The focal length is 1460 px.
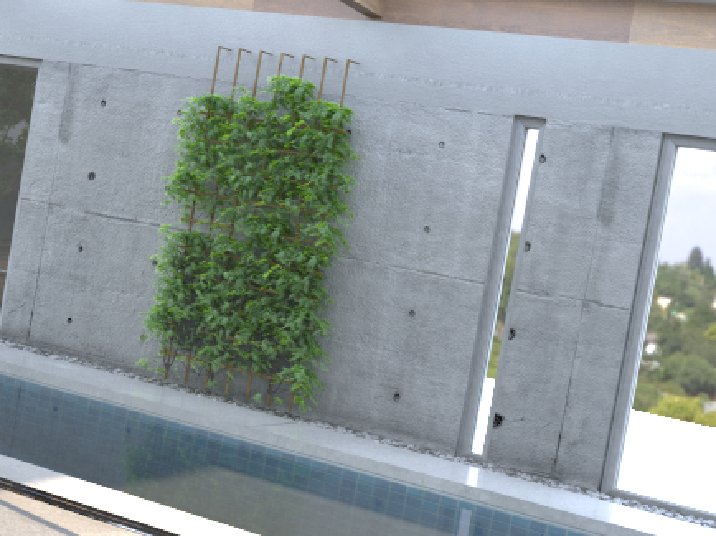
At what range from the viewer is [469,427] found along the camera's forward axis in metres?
10.5

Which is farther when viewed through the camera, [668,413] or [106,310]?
[106,310]

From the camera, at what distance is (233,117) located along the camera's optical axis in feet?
37.5

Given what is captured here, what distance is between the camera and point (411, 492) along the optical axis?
9.23 meters

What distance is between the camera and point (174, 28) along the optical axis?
473 inches

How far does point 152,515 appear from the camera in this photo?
7.07 meters

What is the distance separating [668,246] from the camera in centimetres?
993

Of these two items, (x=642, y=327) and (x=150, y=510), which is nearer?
(x=150, y=510)

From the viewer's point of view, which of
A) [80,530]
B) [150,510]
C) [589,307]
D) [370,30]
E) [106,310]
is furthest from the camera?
[106,310]

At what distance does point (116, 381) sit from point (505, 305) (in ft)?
10.3

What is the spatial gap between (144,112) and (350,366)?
113 inches

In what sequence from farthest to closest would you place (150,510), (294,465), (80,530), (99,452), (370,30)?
(370,30) → (294,465) → (99,452) → (150,510) → (80,530)

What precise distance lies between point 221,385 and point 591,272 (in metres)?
3.19

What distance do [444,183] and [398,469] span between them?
2.24 m

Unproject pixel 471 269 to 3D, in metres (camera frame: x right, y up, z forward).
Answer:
(0.81, -0.01, 10.56)

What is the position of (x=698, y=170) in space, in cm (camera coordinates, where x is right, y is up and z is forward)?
(227, 65, 986)

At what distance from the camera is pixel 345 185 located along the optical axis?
10819 mm

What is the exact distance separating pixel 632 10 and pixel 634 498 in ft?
11.0

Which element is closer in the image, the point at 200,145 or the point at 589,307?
the point at 589,307

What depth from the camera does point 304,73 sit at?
1136 centimetres

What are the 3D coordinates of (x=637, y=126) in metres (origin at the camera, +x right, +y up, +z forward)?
(1.89, 0.96, 10.01)

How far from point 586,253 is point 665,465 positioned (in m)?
1.54

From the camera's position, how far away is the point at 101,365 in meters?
12.2
